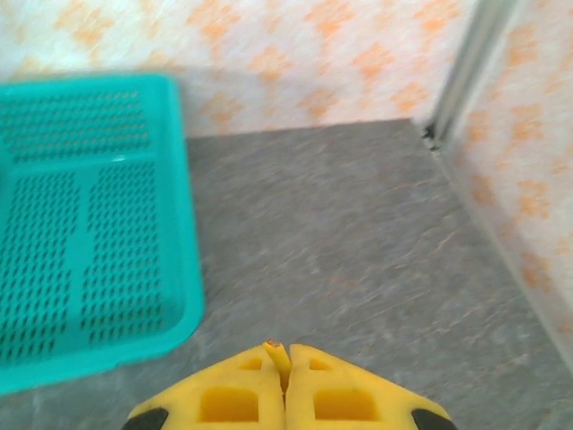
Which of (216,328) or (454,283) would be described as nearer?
(216,328)

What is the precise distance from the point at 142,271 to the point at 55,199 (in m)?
0.16

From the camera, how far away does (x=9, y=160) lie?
49.0cm

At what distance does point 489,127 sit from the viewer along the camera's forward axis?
1.803 ft

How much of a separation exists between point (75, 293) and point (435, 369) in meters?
0.37

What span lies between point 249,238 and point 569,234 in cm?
36.3

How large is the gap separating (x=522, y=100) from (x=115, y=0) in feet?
1.61

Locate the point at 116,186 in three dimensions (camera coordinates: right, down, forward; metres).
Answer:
(-0.213, -0.036, 0.497)

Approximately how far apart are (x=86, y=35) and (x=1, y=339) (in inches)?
13.20

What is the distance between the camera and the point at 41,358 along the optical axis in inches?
14.27

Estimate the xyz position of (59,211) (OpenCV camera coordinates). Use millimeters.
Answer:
(-271, -4, 470)

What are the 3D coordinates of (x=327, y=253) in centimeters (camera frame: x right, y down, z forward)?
(4.7, 4.4, 45.8)

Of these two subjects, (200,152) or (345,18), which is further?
(200,152)

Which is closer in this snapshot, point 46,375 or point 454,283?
point 46,375

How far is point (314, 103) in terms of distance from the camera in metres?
0.58

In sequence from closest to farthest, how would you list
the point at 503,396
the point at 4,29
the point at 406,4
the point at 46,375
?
the point at 46,375
the point at 503,396
the point at 4,29
the point at 406,4

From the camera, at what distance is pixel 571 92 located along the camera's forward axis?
41.9 centimetres

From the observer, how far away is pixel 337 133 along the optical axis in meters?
0.60

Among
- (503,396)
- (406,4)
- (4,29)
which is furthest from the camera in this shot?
(406,4)

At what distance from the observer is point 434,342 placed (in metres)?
0.40

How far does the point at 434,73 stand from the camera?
1.895 feet

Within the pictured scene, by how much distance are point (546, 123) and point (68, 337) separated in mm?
562

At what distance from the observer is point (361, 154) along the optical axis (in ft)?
1.87
